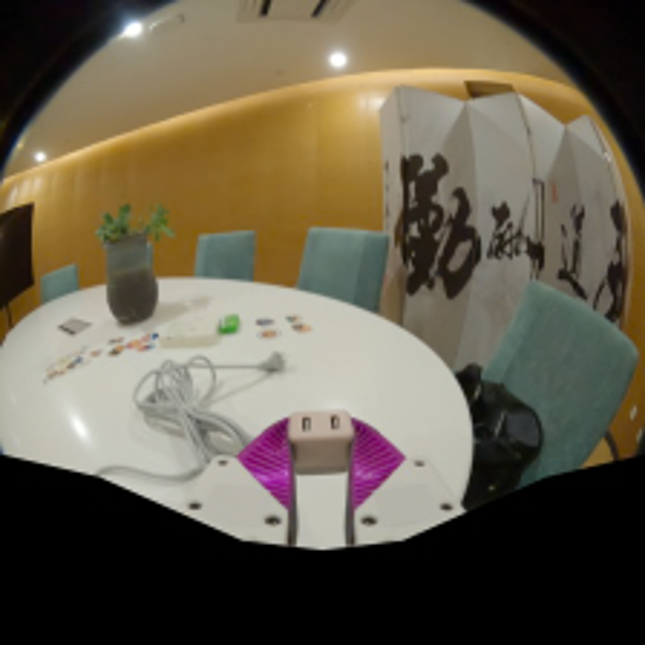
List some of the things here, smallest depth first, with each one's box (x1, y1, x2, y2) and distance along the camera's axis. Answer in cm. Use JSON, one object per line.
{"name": "gray power cable", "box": [95, 351, 285, 481], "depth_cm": 28.1}
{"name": "black bag", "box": [455, 366, 541, 510], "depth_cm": 41.4}
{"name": "white power strip", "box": [158, 314, 219, 348], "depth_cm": 54.5}
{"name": "dark gray vase", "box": [104, 233, 158, 325], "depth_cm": 59.3}
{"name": "green box", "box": [219, 314, 239, 334], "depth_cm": 61.3}
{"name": "teal chair", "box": [297, 227, 389, 311], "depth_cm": 117.8}
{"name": "teal chair", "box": [193, 230, 256, 282], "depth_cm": 156.0}

